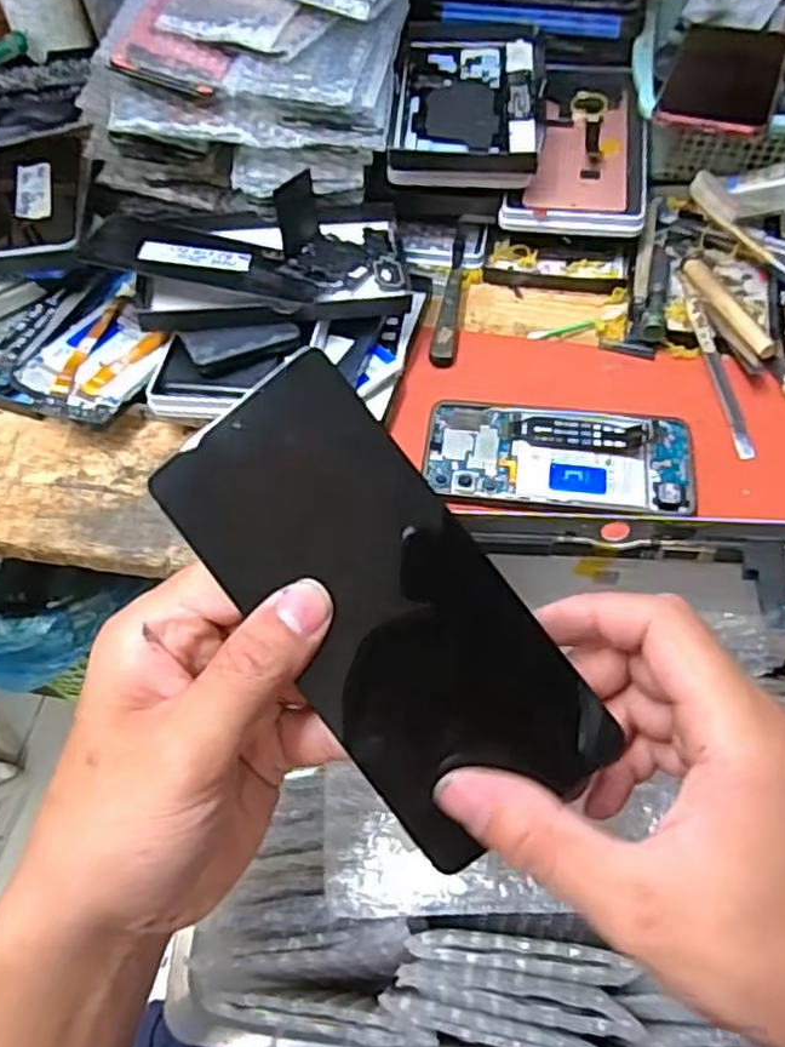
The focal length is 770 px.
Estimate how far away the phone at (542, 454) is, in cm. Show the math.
Edges: (426, 450), (693, 469)
Actual span parallel to the image plane: about 16.5 cm
Apparent span = sqrt((693 - 426)^2 + (469 - 450)^2) = 268 px
Distance from the camera = focal length * actual span / apparent span = 770 * 16.5 / 268 = 47.4 cm
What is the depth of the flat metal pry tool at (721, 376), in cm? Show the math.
Edges: (682, 268), (751, 459)
Actual span parallel to the image plane: about 13.4 cm
Apparent span = sqrt((751 - 682)^2 + (459 - 268)^2) = 203 px
Distance from the camera = focal length * actual span / apparent span = 770 * 13.4 / 203 = 50.8 cm
